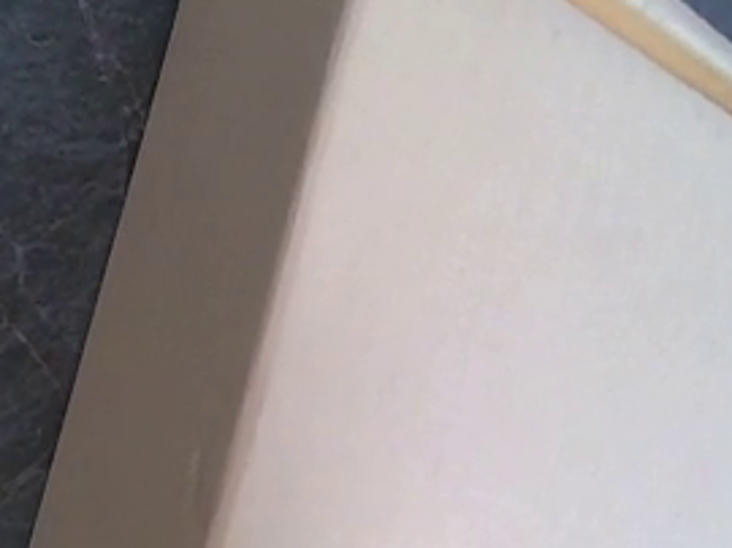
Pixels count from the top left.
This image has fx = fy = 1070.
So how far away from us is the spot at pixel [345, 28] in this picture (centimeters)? Approximately 9.1 centimeters.
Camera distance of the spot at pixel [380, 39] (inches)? Approximately 3.6 inches.
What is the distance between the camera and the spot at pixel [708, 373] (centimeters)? Approximately 11.9 centimeters.
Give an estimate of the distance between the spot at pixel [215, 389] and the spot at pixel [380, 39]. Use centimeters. Approximately 3.2 centimeters.
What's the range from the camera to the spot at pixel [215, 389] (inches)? Approximately 3.4 inches.
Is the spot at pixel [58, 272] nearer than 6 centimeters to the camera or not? No.
